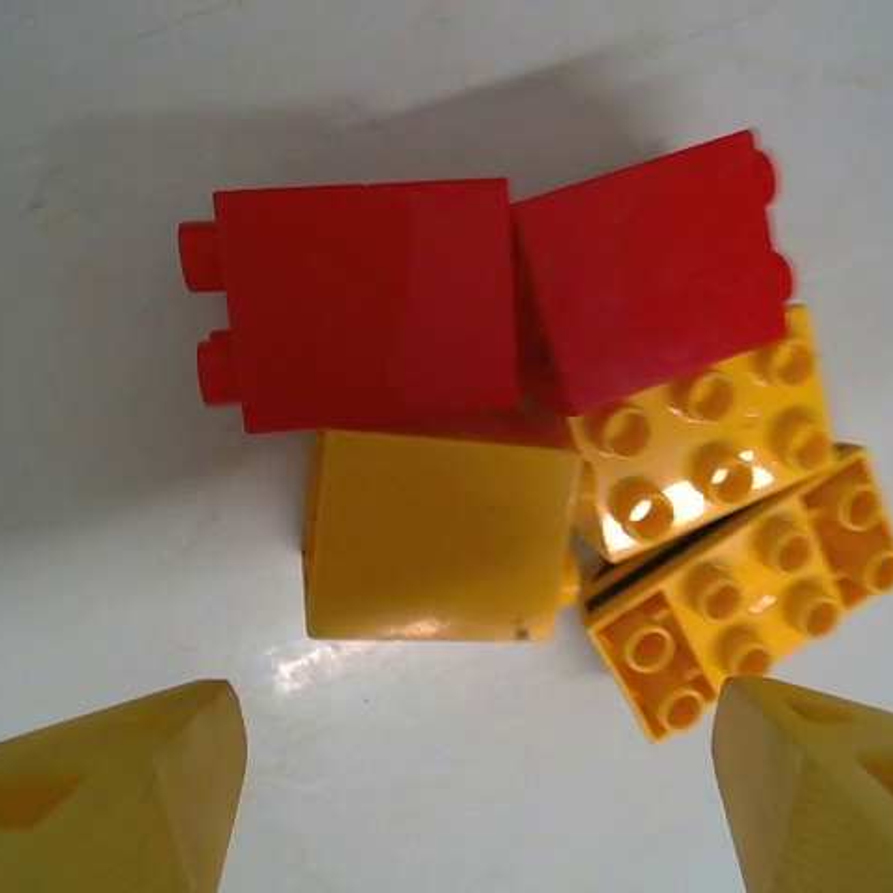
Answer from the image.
Query: Turn the photo upside down with a half-turn. Is the yellow lego at column 434, row 538 then to the left or right of the red lego at column 653, row 278?
Result: right
Query: Setting something down next to the red lego at column 653, row 278 but not between the yellow lego at column 434, row 538 and the red lego at column 653, row 278, which side of the red lego at column 653, row 278 should it go, right or left?
Result: right
